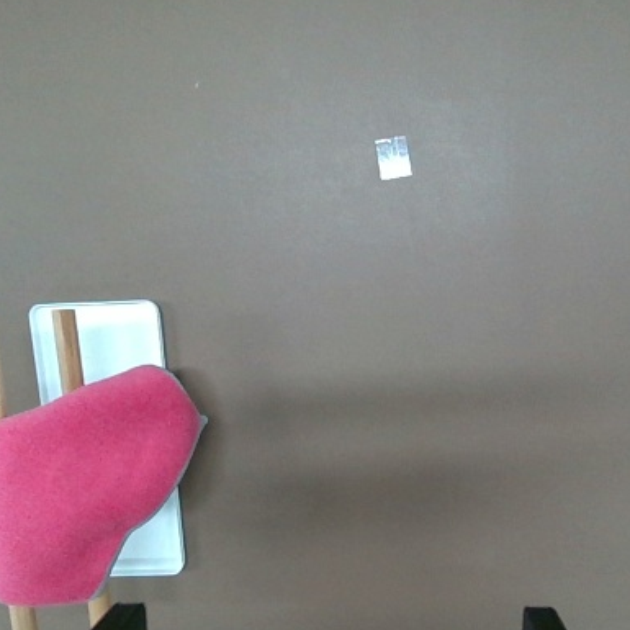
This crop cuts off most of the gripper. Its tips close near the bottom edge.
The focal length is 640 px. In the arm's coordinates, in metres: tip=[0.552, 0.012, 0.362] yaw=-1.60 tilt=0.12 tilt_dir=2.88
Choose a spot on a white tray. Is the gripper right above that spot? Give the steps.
White tray: pixel (120, 331)
Spot straight below the gripper: (378, 362)
Offset right in the image: about -0.210 m
Offset up in the image: about 0.031 m
Image right, in the arm's axes = (cos(yaw), sin(yaw)) = (cos(-1.60), sin(-1.60)) = (-0.029, -1.000)
Image up, in the arm's axes = (-sin(yaw), cos(yaw)) = (1.000, -0.029)
Move = offset right * image right + offset up * image up = -0.210 * (-0.029, -1.000) + 0.031 * (1.000, -0.029) = (0.037, 0.209) m
Target = tip + move = (0.552, 0.012) + (0.037, 0.209) = (0.589, 0.221) m
Distance to move = sqrt(0.037^2 + 0.209^2) = 0.212 m
Lined up (within 0.02 m)? 0.212 >= 0.02, so no
